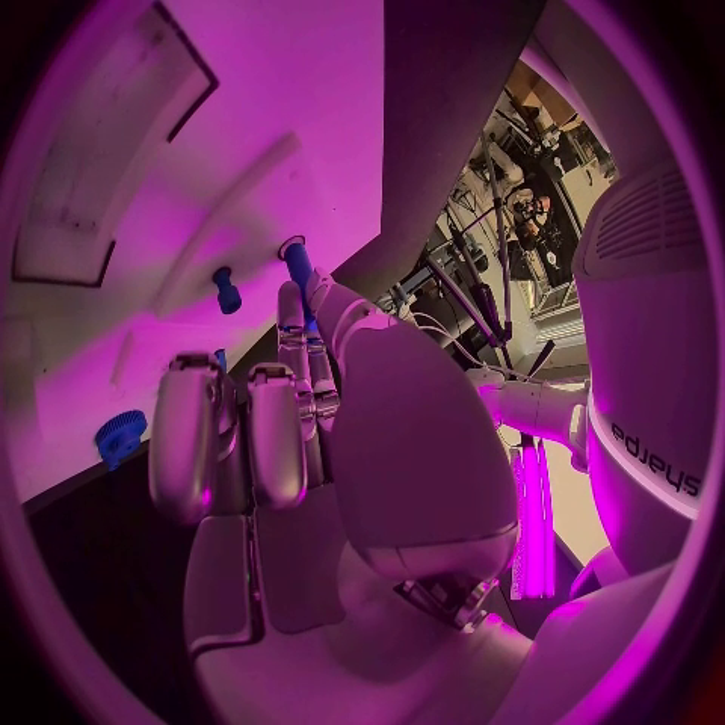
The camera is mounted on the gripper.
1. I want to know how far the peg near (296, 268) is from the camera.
12.4 cm.
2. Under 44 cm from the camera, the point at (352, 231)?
Yes.
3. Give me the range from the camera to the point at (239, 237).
9.2 cm.
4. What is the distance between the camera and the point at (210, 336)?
14.8 cm.
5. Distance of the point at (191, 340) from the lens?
13.1 cm.
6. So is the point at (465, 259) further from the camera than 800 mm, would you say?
No.
